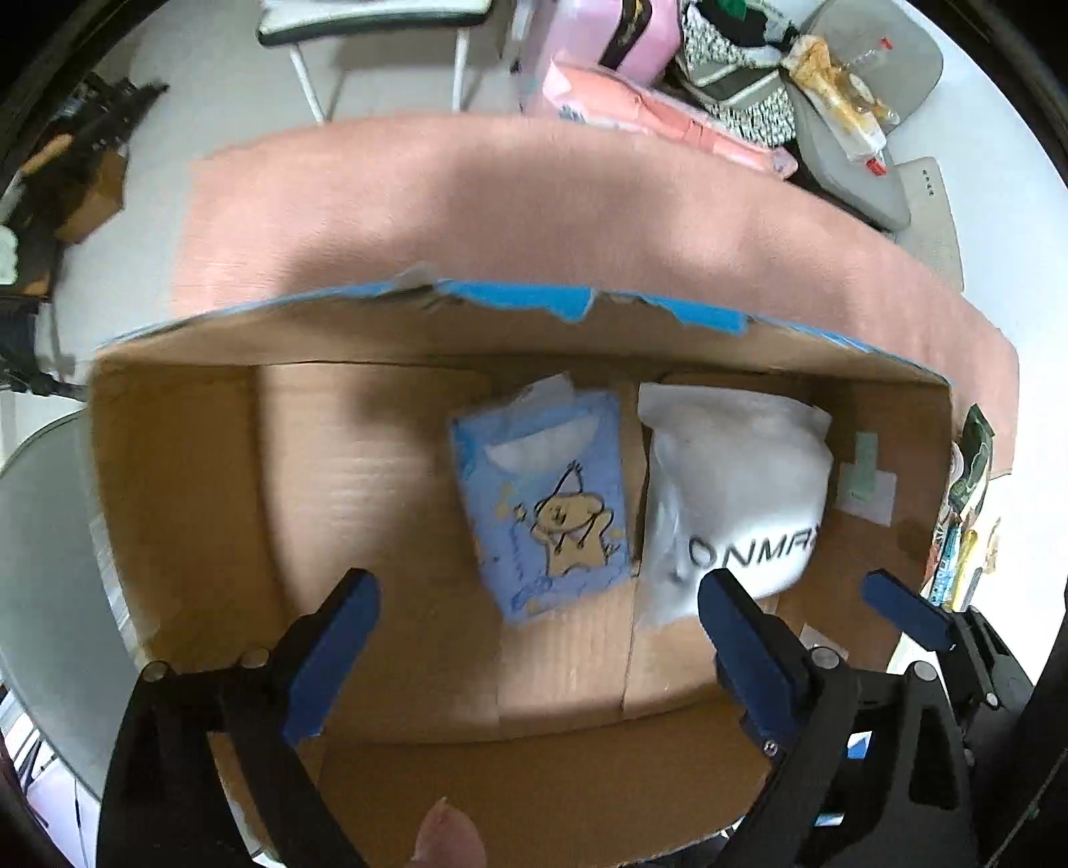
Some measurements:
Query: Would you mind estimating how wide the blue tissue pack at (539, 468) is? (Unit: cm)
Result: 7.3 centimeters wide.
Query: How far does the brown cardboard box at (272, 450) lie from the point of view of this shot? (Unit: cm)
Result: 17.0 centimeters or so.
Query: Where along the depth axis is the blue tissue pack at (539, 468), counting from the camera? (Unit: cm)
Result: Close to 18.0 centimeters.
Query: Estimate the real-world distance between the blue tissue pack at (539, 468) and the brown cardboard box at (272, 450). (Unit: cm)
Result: About 13.0 centimeters apart.
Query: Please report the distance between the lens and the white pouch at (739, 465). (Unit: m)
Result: The depth is 0.166 meters.
